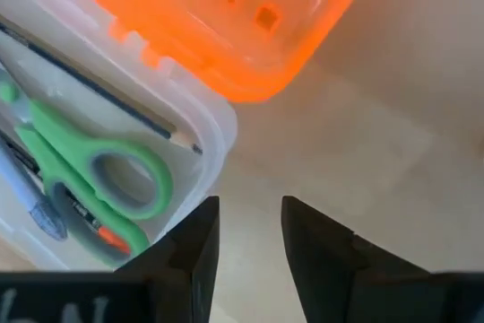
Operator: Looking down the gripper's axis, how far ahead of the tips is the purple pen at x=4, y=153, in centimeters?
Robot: 6.3 centimeters
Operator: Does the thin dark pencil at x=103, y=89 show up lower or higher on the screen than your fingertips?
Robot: higher
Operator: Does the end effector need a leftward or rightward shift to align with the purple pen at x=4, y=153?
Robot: left
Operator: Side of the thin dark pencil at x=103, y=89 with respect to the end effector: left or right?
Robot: left
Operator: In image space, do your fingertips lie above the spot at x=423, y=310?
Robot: yes
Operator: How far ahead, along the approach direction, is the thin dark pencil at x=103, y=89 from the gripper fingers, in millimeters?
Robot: 45 millimeters
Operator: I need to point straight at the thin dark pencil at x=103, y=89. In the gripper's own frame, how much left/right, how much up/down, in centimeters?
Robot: left 6.8 centimeters / up 3.9 centimeters
